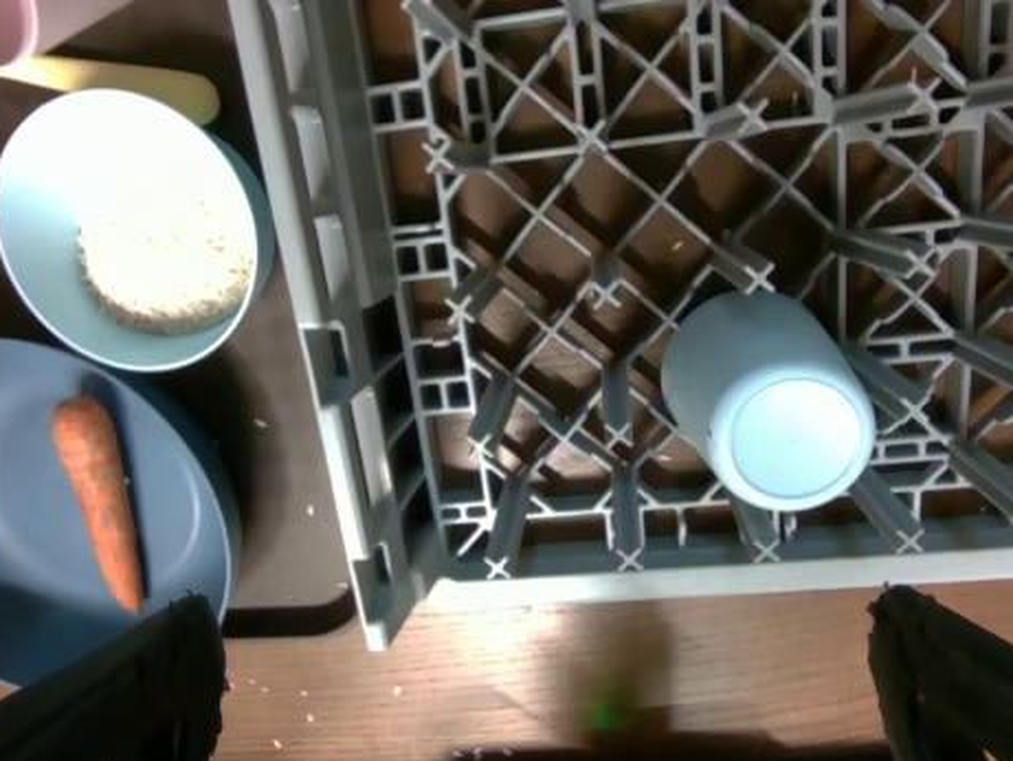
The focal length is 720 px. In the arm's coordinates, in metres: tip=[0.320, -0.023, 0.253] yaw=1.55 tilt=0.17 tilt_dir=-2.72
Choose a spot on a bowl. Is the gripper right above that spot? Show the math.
Bowl: at (102, 144)
Going straight down, the gripper lands at: (574, 319)
Gap right in the picture ≈ -0.213 m
Gap up in the picture ≈ 0.079 m
Picture right, in the arm's axes = (cos(yaw), sin(yaw)) = (cos(1.55), sin(1.55)) = (0.021, 1.000)
Picture up, in the arm's axes = (-sin(yaw), cos(yaw)) = (-1.000, 0.021)
Move = gap right × picture right + gap up × picture up = -0.213 × (0.021, 1.000) + 0.079 × (-1.000, 0.021) = (-0.083, -0.211) m
New position = tip + move = (0.320, -0.023) + (-0.083, -0.211) = (0.237, -0.234) m
Distance to move = √((-0.083)² + (-0.211)²) = 0.227 m
Lined up (within 0.02 m)? 0.227 ≥ 0.02, so no
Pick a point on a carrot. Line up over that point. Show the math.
Carrot: at (86, 438)
Going straight down, the gripper lands at: (574, 319)
Gap right in the picture ≈ -0.248 m
Gap up in the picture ≈ -0.063 m
Picture right, in the arm's axes = (cos(yaw), sin(yaw)) = (cos(1.55), sin(1.55)) = (0.021, 1.000)
Picture up, in the arm's axes = (-sin(yaw), cos(yaw)) = (-1.000, 0.021)
Move = gap right × picture right + gap up × picture up = -0.248 × (0.021, 1.000) + (-0.063) × (-1.000, 0.021) = (0.058, -0.249) m
New position = tip + move = (0.320, -0.023) + (0.058, -0.249) = (0.378, -0.272) m
Distance to move = √(0.058² + (-0.249)²) = 0.256 m
Already lined up (within 0.02 m)? 0.256 ≥ 0.02, so no
